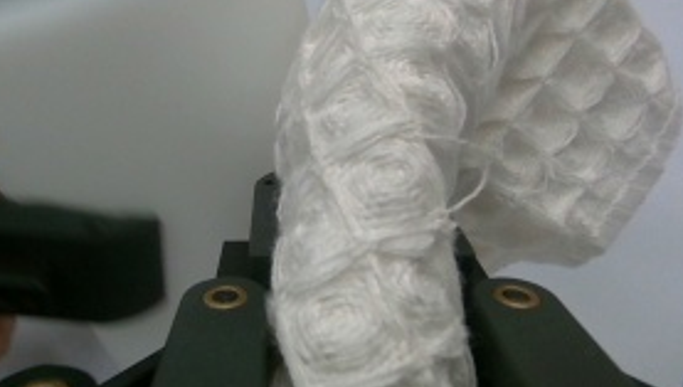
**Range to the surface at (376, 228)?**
6.6 cm

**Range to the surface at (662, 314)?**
18.4 cm

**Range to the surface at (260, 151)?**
14.4 cm

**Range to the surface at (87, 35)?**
11.9 cm

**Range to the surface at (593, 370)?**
6.3 cm

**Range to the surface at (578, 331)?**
7.0 cm

